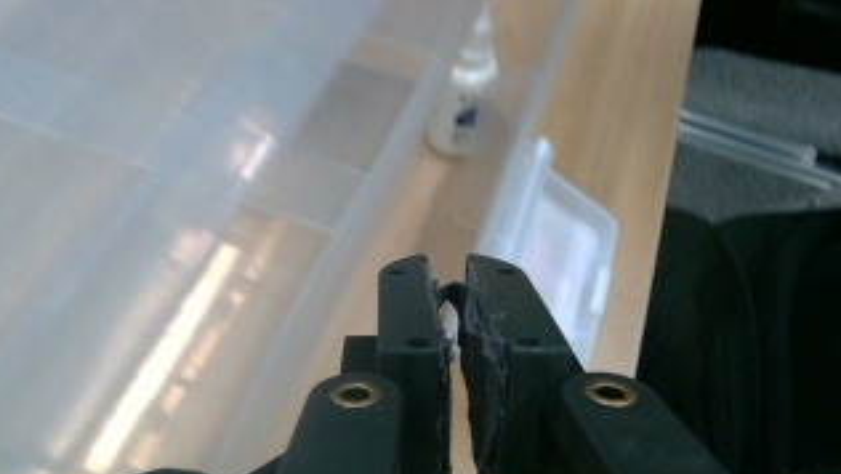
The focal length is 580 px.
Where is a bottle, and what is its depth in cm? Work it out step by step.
Pixel: (456, 121)
Edges: (443, 153), (491, 41)
Size in pixels = √((491 - 443)² + (153 - 41)²) = 122 px
True size ≈ 6.3 cm
Depth = focal length · true size / size in pixels = 580 · 6.3 / 122 = 30.0 cm
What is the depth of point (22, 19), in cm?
36.0
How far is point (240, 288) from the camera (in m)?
0.278
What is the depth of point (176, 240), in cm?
28.9
